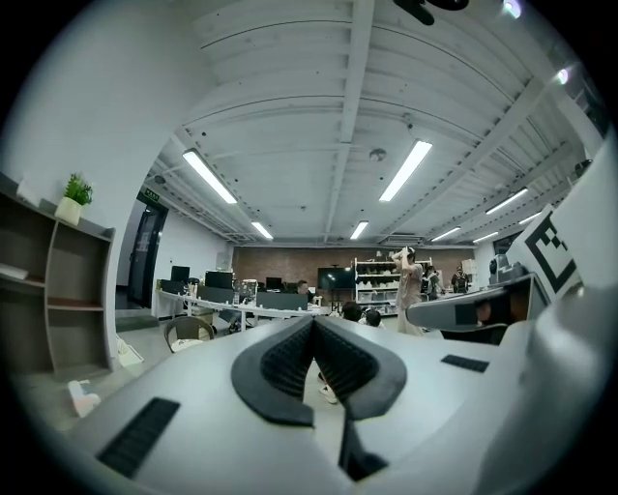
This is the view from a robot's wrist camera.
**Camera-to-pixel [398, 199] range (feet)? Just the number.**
8.7

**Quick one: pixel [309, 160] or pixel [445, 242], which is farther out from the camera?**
pixel [445, 242]

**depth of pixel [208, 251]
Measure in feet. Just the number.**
13.0

